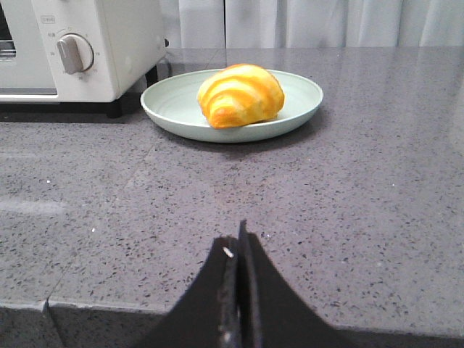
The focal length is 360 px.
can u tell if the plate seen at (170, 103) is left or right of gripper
Left

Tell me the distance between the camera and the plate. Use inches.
16.6 inches

